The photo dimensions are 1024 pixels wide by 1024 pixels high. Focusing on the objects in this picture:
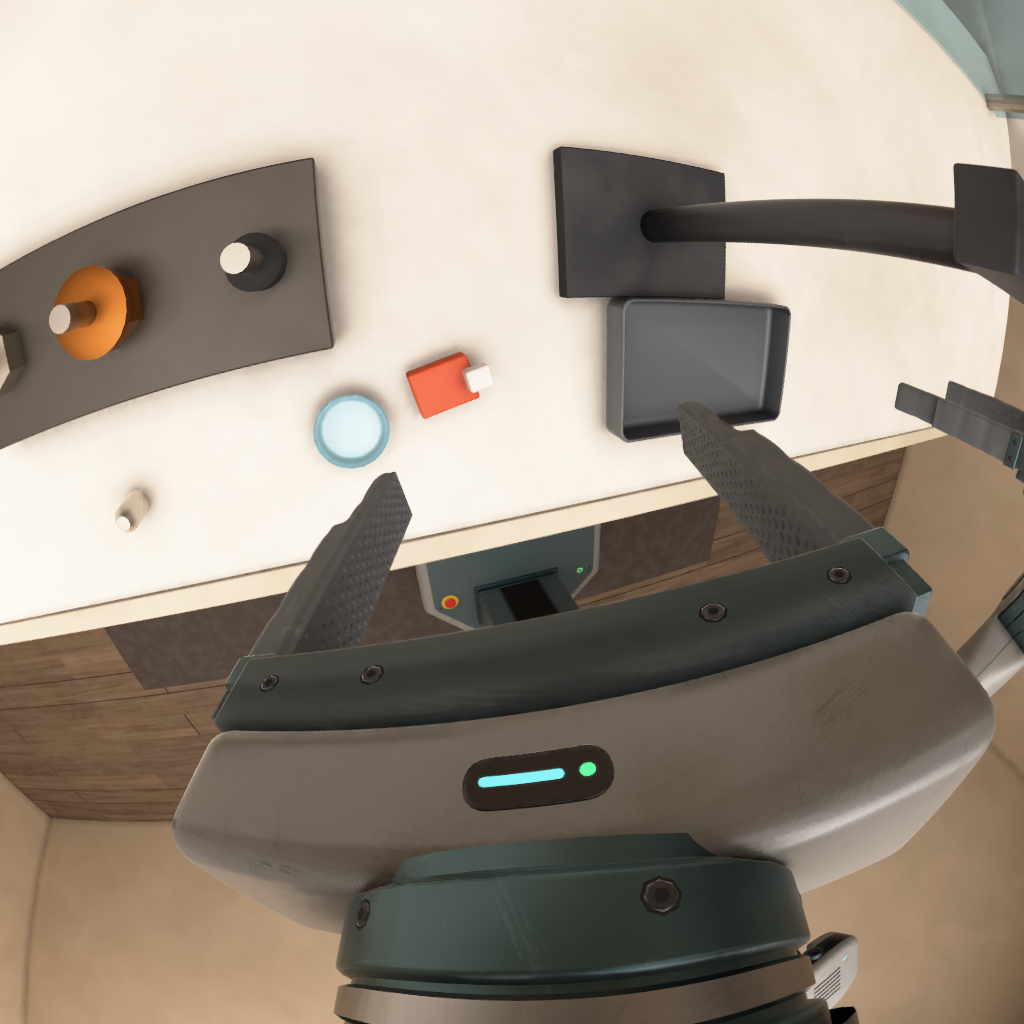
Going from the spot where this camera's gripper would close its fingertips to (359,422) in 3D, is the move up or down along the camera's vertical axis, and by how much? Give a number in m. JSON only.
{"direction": "up", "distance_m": 0.043}

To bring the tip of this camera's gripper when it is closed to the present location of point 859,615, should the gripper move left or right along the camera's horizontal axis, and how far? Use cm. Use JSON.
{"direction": "right", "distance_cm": 4.1}

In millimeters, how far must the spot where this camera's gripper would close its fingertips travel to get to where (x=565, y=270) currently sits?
191

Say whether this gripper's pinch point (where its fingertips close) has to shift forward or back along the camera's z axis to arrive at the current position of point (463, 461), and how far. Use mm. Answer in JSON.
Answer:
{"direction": "forward", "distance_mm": 170}

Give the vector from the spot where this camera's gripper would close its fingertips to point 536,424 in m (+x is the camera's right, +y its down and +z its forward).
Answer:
(0.008, -0.049, 0.175)

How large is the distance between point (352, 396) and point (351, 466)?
5.3cm

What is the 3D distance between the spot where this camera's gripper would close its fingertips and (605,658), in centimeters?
14.6

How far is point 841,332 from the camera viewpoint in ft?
1.463

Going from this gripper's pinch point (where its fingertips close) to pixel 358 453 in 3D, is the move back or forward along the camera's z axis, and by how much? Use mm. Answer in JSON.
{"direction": "forward", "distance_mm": 131}

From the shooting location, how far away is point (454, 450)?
369mm

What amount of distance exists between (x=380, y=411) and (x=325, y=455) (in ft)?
0.170

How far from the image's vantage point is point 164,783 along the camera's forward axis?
5.389 ft

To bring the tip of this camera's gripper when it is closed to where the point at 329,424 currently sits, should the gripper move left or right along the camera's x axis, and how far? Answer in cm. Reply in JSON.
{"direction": "left", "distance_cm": 14.5}

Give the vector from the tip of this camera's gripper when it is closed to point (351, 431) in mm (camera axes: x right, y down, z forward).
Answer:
(-130, -36, 122)

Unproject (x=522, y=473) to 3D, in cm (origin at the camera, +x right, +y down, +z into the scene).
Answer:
(0.9, -3.3, 39.9)

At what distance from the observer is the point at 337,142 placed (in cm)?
23.4

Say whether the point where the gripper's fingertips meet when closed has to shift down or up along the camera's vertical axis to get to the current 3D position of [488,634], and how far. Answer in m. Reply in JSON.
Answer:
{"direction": "down", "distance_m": 0.044}

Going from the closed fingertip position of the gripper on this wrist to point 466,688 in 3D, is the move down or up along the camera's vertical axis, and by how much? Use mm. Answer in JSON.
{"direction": "down", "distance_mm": 50}

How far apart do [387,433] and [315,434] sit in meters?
0.053

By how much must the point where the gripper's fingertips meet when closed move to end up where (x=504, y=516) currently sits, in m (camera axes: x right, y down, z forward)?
(-0.019, 0.027, 0.206)
